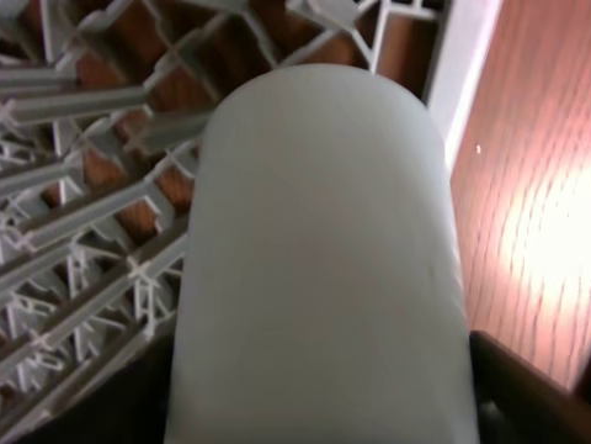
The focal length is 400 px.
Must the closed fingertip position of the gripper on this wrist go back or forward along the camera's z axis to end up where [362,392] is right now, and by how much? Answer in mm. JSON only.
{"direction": "back", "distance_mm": 28}

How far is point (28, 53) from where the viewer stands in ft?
0.760

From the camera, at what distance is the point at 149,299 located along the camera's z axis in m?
0.270

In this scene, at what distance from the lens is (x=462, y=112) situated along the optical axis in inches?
6.83

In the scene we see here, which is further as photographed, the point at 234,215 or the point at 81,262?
the point at 81,262

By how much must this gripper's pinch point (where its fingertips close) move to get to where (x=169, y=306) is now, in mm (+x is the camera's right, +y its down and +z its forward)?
(-90, 21, 174)

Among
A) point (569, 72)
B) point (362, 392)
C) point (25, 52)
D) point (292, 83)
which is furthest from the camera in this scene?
point (25, 52)

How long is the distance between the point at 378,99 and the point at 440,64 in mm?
95

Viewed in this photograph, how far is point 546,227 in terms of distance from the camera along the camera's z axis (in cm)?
20.4

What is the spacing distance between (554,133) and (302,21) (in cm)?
13.5

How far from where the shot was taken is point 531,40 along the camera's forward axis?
17.6 cm

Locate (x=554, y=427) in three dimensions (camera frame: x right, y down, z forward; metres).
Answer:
(0.043, 0.034, 0.062)

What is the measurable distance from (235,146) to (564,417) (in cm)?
8.0

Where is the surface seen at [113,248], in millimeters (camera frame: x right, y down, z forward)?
(-115, 17, 265)

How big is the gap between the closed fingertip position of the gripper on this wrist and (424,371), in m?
0.029

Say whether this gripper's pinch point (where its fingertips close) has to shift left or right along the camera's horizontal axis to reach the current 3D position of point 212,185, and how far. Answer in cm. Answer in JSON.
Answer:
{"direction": "left", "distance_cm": 2.6}

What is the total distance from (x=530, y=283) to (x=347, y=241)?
19.0 centimetres

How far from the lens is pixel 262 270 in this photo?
0.075 meters

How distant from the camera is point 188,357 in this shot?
3.07 inches

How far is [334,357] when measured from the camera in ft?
0.226

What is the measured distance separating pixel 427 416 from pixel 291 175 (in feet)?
0.169

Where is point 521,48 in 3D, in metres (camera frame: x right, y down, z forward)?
(0.106, -0.082, 0.178)

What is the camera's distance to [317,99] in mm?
89

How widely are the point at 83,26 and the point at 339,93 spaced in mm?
185

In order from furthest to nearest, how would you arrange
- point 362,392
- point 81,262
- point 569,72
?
point 81,262, point 569,72, point 362,392

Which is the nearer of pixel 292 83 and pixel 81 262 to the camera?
pixel 292 83

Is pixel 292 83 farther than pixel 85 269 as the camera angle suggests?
No
